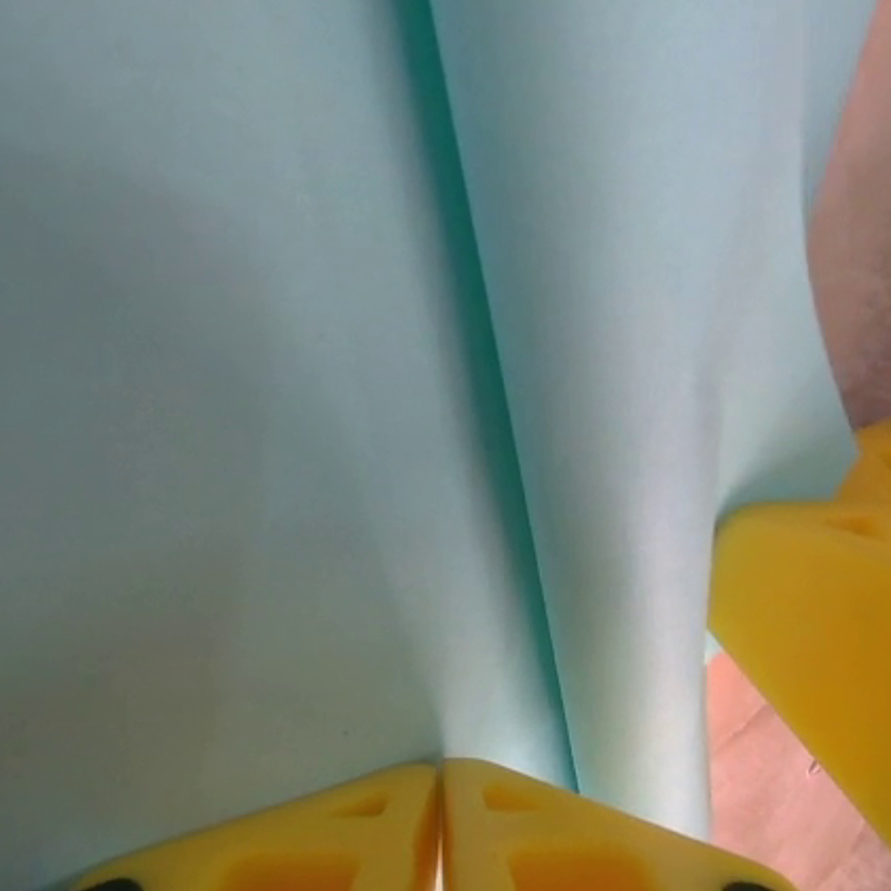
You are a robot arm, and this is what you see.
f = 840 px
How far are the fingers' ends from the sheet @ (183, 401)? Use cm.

Approximately 5.7 centimetres

